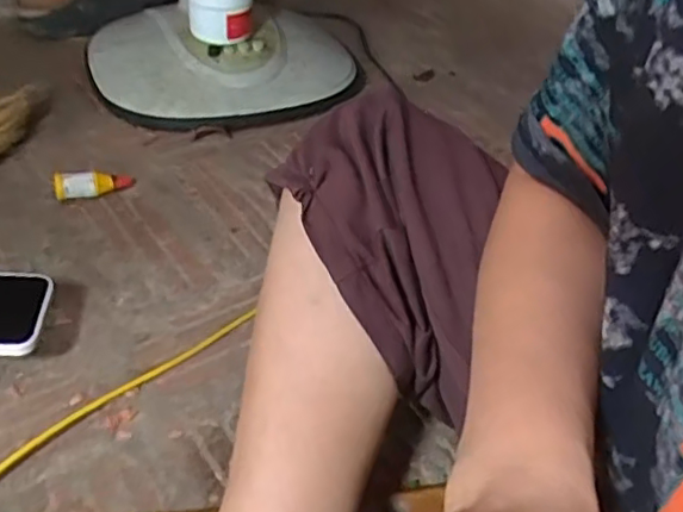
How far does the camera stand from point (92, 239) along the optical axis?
2.201 ft

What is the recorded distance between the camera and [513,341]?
0.975 feet

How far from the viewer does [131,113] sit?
805 mm

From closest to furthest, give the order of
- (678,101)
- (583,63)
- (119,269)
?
(678,101), (583,63), (119,269)

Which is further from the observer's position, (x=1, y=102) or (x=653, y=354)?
(x=1, y=102)

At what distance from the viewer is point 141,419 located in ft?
1.719

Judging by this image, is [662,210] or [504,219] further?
[504,219]

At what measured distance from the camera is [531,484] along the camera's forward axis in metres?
0.231

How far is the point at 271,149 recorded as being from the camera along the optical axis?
79.5 cm

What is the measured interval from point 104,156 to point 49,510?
40.7cm

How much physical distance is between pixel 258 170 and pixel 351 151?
34.2cm

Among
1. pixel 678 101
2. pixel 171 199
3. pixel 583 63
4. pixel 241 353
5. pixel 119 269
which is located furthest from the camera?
pixel 171 199

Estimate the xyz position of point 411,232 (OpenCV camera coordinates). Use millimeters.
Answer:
(41, -13, 414)

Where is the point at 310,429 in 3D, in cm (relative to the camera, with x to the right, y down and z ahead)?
(-1.6, 9.1, 37.7)

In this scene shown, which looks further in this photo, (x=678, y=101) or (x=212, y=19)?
(x=212, y=19)

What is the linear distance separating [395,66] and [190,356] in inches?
21.84

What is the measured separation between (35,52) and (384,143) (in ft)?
2.343

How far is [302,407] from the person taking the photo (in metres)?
0.382

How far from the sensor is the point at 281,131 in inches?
32.36

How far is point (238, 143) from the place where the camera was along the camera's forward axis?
31.42 inches

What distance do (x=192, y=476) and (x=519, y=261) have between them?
0.286 meters

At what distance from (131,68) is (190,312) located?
1.196ft

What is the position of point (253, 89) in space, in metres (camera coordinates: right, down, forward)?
(-0.101, -0.190, 0.817)
